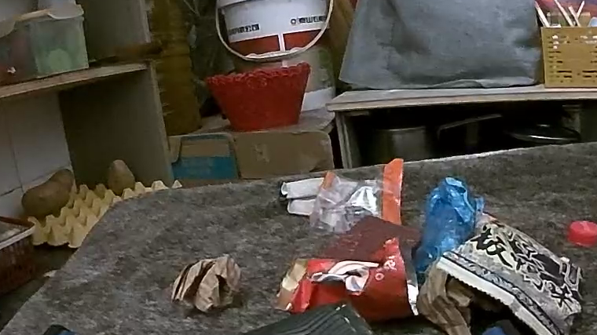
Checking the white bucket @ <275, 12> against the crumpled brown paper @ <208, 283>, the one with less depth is the crumpled brown paper.
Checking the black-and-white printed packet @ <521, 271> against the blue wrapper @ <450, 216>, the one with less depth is the black-and-white printed packet.
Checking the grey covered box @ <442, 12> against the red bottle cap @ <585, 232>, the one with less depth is the red bottle cap.
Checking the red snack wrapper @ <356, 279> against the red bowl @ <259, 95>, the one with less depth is the red snack wrapper.
